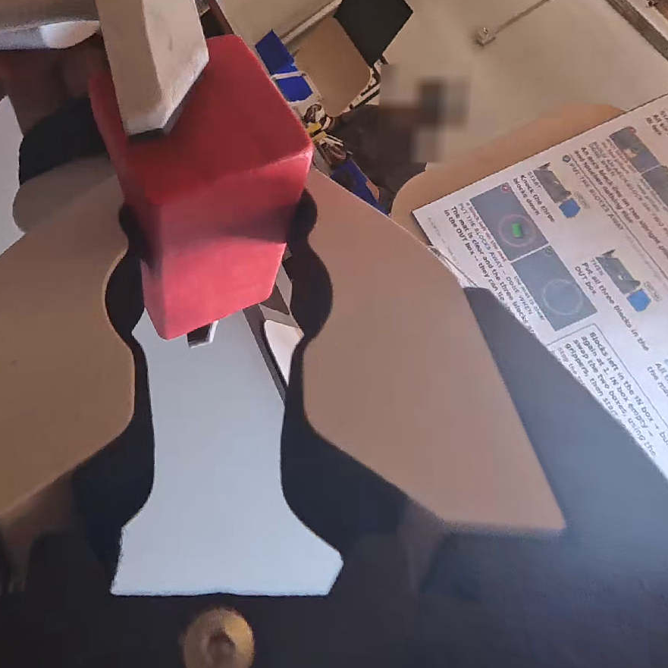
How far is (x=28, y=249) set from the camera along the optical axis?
0.093 meters

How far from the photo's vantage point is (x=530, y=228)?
1.790ft

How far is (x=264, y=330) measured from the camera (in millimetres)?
545

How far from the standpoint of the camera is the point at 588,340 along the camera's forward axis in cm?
53.0

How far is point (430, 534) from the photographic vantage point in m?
0.070

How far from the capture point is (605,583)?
0.226 feet
